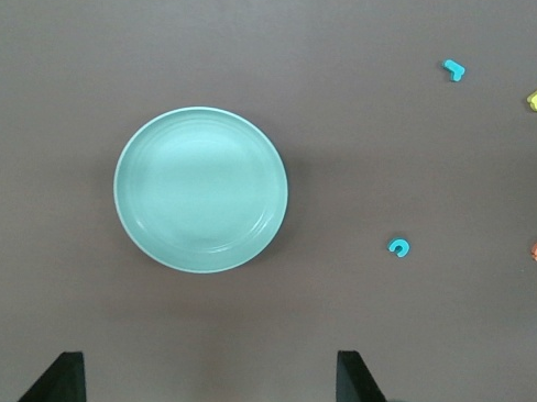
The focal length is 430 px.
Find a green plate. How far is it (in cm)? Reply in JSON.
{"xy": [199, 183], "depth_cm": 50.3}
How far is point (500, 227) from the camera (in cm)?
53.2
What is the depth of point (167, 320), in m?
0.56
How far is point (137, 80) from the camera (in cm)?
47.2
